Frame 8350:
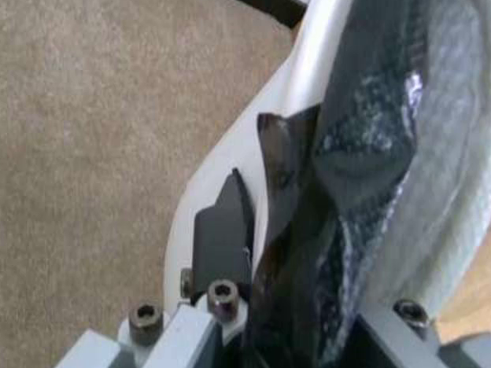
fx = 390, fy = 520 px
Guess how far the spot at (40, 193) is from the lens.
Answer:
Around 42.0 centimetres.
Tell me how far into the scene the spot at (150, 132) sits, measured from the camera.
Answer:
54.6 centimetres, roughly.
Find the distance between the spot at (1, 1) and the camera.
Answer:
Estimated at 45.0 centimetres.
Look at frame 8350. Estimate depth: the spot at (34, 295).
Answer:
Close to 38.6 centimetres.
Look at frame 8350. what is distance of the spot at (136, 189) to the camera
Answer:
Looks like 50.5 centimetres.
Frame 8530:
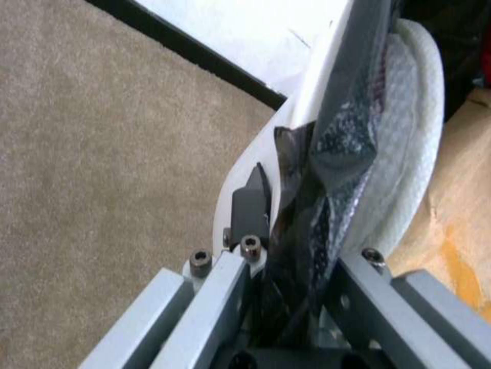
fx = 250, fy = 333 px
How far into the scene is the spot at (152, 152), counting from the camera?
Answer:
Its depth is about 52.2 centimetres.
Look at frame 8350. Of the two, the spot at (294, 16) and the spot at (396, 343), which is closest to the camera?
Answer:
Looks like the spot at (396, 343).
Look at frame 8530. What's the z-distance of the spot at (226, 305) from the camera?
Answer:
Close to 7.4 centimetres.
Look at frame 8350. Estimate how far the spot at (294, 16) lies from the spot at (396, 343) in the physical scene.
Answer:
Approximately 83.1 centimetres.
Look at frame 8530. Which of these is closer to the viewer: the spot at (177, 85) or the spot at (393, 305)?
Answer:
The spot at (393, 305) is closer to the camera.
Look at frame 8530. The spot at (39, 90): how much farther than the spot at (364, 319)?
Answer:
Something like 35.0 centimetres.
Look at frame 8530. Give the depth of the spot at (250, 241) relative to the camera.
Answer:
That's 10.3 centimetres.
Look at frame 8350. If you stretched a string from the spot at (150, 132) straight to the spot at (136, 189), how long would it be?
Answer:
It comes to 7.4 centimetres.
